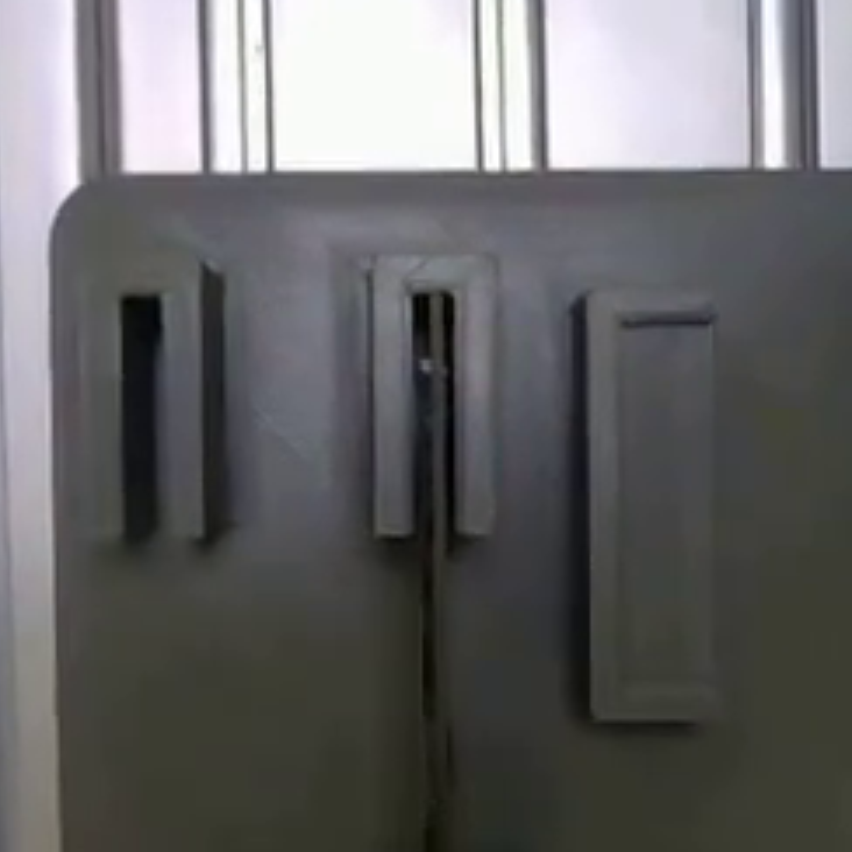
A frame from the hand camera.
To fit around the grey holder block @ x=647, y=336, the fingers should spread 17 millimetres.
